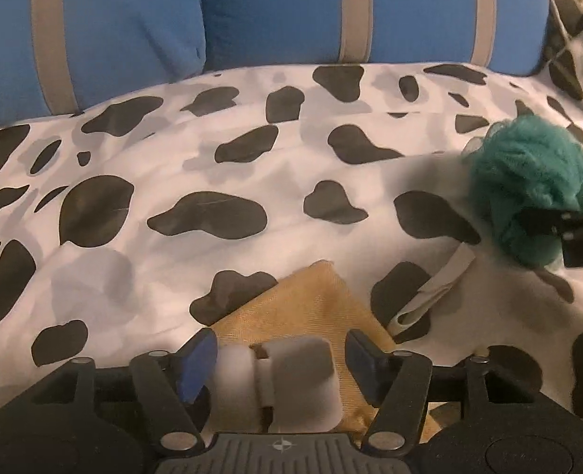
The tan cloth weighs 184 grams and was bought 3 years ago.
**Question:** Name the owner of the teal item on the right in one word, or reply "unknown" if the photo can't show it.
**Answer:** Unknown

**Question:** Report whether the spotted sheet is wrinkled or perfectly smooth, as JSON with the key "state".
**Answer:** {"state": "wrinkled"}

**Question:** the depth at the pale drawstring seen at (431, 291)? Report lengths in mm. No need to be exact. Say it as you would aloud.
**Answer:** two hundred twenty-four millimetres

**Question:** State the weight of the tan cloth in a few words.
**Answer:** 184 grams

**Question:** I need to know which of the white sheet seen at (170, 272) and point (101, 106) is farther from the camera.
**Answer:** point (101, 106)

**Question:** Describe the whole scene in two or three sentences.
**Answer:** A black gripper reaches over a white sheet with black cow-print spots, above a piece of tan cloth with a pale strip beside it. A crumpled teal item sits at the right. Blue fabric with tan stripes runs along the top.

